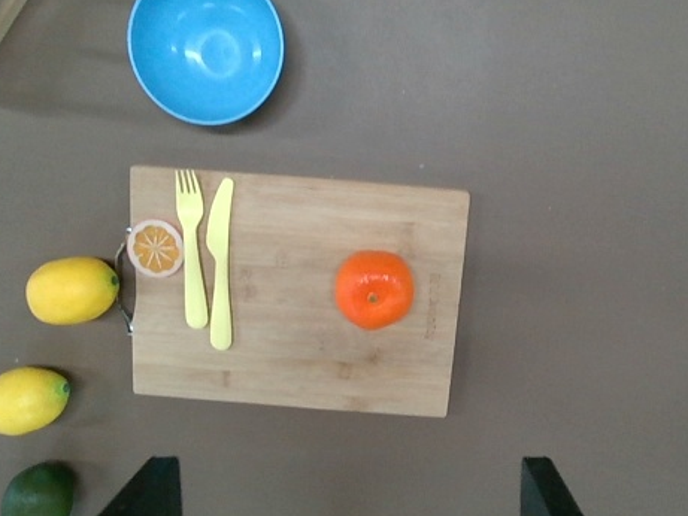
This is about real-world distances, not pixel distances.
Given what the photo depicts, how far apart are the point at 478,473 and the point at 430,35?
1.500 feet

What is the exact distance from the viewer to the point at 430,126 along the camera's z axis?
553 millimetres

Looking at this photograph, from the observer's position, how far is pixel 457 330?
591mm

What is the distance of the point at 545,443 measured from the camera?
60.8 cm

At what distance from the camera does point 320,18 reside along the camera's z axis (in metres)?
0.542

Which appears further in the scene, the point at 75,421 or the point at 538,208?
the point at 75,421

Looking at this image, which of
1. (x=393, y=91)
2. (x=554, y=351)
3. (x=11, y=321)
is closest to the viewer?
(x=393, y=91)

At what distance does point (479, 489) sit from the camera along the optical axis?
2.048ft

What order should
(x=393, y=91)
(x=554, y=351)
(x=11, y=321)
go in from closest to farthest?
(x=393, y=91) < (x=554, y=351) < (x=11, y=321)

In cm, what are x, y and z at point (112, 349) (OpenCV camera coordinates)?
(-24.1, 9.6, 62.5)

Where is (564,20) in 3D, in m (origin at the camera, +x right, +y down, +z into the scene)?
(0.207, -0.223, 0.523)

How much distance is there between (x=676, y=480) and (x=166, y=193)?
0.618 meters

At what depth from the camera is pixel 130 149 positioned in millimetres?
581

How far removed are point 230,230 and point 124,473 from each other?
303 millimetres

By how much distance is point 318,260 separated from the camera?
0.577m

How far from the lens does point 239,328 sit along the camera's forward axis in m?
0.597

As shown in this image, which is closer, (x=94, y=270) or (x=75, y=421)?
(x=94, y=270)

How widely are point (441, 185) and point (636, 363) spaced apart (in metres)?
0.278

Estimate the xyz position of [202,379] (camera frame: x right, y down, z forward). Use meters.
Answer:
(-0.145, 0.126, 0.611)

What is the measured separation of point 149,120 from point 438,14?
0.294 m

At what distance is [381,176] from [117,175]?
261 mm

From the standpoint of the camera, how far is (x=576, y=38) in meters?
0.525
